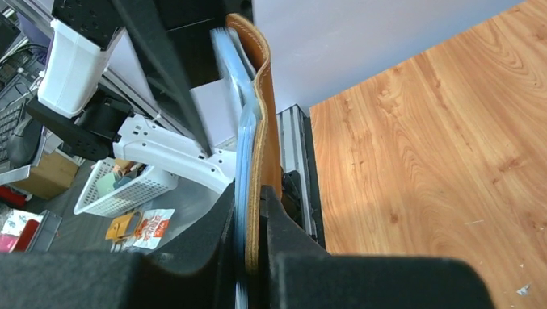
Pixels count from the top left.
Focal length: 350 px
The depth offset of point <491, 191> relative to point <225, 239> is 373 mm.
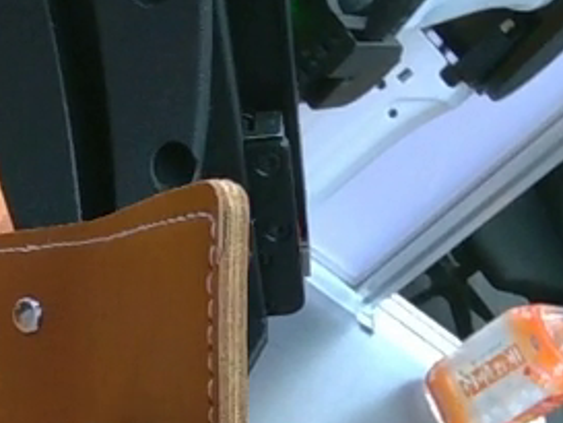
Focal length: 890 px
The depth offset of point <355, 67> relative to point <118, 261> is 182 mm.
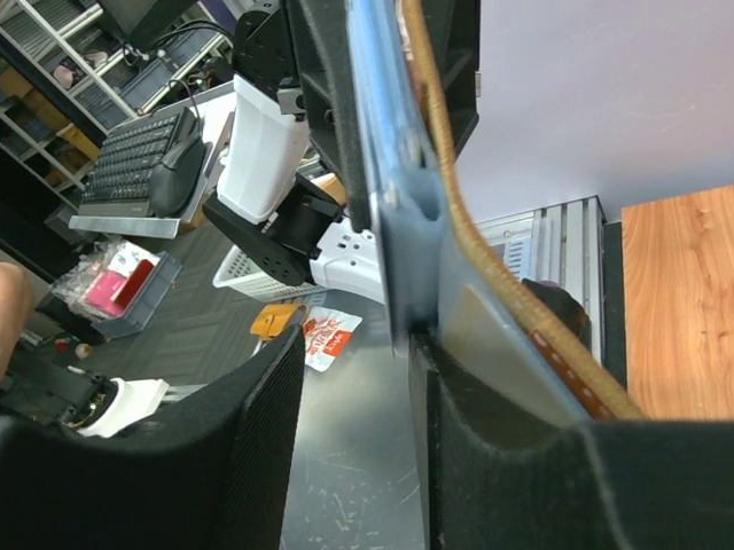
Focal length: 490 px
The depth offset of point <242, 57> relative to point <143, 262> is -3215 mm.
